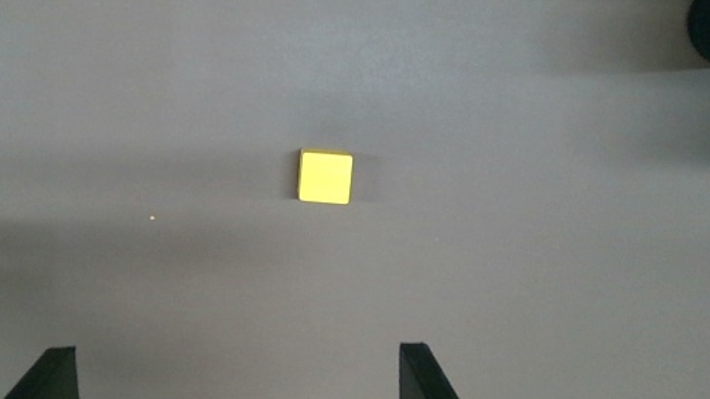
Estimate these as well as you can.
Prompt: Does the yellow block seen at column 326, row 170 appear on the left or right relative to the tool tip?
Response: For the yellow block seen at column 326, row 170, it's right.

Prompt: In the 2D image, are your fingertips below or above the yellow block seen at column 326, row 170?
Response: In the 2D image, the fingertips are below the yellow block seen at column 326, row 170.

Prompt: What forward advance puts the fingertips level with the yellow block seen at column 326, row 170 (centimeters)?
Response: Roughly 37.9 cm.

